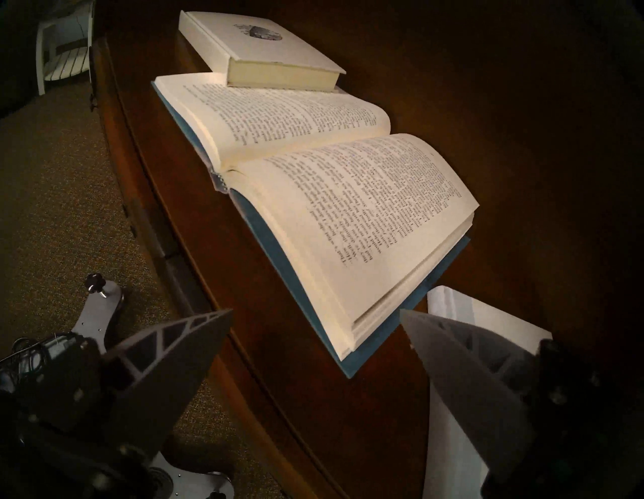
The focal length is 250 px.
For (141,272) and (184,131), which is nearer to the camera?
(184,131)

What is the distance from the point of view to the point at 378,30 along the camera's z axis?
0.882 ft

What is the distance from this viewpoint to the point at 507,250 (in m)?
0.26

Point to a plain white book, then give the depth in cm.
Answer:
(453, 445), 13.7 cm

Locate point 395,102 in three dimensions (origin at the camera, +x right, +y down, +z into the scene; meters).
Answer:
(0.101, -0.186, 0.297)

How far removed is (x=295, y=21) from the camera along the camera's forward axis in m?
0.35

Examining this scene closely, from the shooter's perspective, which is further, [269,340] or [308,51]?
[308,51]

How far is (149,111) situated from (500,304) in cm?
42.3

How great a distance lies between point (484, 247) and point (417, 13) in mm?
288

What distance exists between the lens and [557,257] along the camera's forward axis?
222 millimetres

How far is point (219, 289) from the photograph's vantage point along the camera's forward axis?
155 millimetres

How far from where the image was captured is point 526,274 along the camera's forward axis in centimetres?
25.3

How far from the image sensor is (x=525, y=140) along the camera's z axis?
8.24 inches

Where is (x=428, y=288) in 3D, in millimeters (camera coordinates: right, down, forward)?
(102, 38, 221)

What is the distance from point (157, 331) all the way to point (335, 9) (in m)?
0.43

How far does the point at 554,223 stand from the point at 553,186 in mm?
39

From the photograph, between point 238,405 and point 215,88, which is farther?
point 215,88

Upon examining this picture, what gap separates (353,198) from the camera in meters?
0.17
